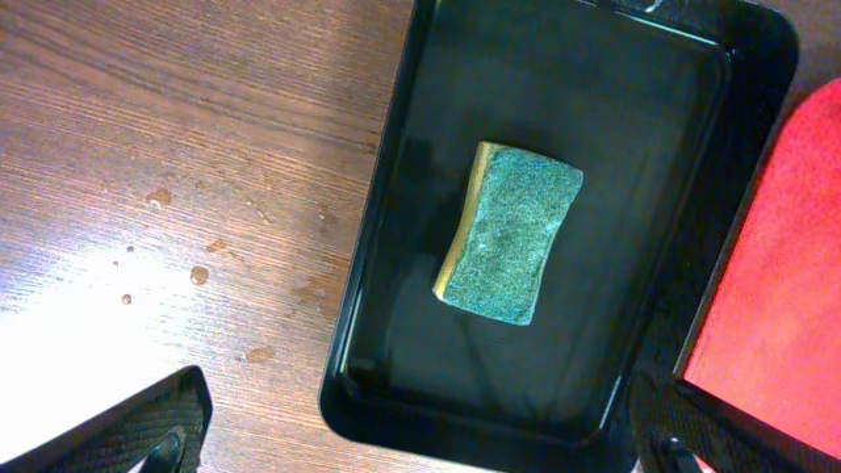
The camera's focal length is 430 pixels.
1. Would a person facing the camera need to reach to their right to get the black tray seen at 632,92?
No.
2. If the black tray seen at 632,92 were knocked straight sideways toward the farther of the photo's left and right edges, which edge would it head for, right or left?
Left.
